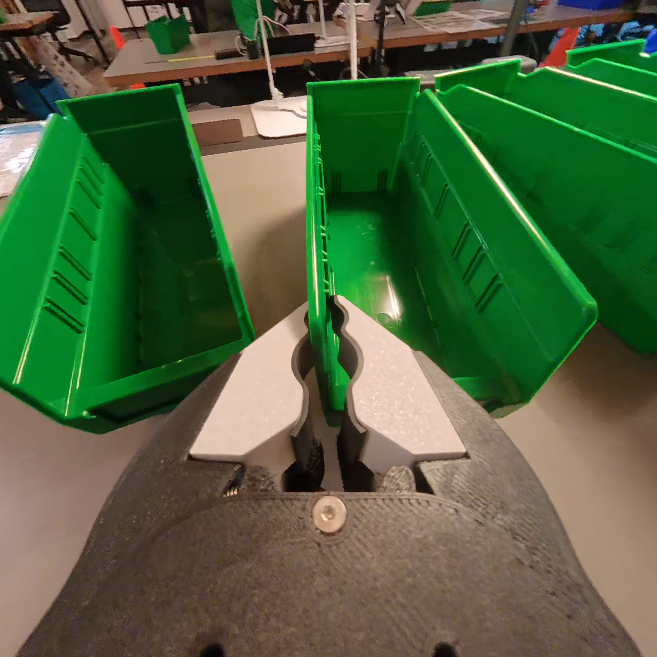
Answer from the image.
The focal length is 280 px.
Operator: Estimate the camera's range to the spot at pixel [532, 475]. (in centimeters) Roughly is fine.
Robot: about 6cm
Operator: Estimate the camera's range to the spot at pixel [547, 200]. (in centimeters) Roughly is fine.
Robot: about 21cm
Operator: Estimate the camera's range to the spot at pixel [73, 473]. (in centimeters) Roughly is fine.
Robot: about 17cm
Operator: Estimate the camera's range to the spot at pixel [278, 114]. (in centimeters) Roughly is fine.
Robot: about 48cm
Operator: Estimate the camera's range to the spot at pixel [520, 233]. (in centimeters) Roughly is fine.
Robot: about 13cm
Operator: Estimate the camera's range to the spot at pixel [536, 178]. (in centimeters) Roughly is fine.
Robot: about 22cm
